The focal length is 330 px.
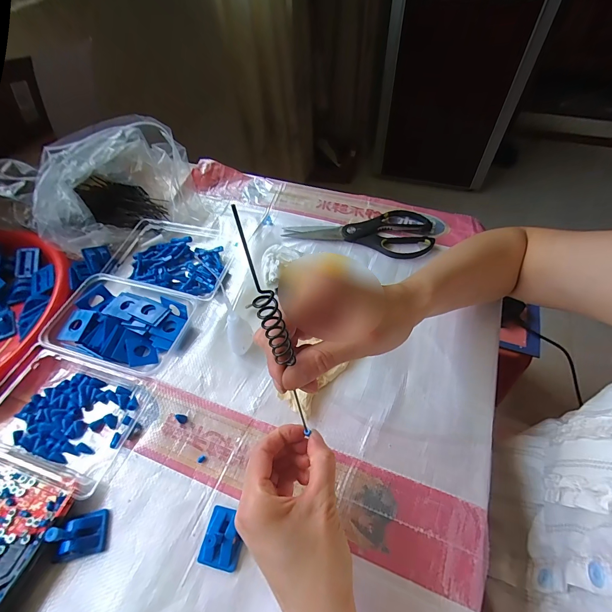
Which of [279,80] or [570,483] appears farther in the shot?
[279,80]

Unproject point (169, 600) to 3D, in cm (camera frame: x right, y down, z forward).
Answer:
(-11.5, 24.8, 27.5)

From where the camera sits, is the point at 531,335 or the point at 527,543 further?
the point at 531,335

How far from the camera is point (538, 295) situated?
1.175 feet

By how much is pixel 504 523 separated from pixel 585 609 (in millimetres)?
113

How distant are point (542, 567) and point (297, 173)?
1.71 meters

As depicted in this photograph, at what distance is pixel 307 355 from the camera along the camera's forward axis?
20.3cm

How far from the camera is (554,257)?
0.34 metres

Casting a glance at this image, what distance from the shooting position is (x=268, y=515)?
220 mm

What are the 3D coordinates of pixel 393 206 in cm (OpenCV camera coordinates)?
(14.7, -16.7, 54.7)

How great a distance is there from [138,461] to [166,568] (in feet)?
0.33

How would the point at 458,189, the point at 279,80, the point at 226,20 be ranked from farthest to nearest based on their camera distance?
the point at 458,189 → the point at 279,80 → the point at 226,20

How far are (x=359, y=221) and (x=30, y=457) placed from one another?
51.2 centimetres

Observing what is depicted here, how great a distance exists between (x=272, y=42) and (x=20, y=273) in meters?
1.08

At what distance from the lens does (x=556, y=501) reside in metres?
0.29

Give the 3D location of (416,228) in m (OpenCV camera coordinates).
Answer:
(0.171, -0.119, 0.504)

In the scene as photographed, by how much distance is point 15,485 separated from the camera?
332 millimetres

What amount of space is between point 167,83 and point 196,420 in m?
1.26

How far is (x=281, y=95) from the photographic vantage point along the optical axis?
128.5cm

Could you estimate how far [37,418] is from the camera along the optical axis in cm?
36.6

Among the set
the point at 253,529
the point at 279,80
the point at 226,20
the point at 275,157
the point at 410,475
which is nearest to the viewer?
the point at 253,529

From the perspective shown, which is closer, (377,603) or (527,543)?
(377,603)

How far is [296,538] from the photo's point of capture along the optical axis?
21.7 cm
